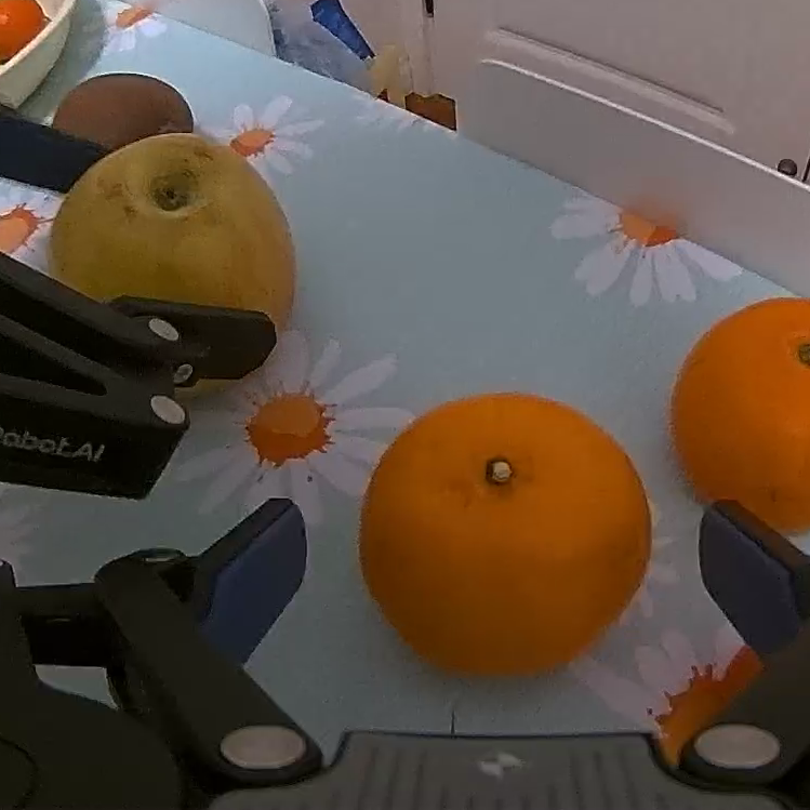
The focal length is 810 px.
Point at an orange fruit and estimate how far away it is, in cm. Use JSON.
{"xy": [506, 533], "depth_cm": 14.3}
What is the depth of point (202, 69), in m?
0.33
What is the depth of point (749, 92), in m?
1.18
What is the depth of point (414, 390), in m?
0.22
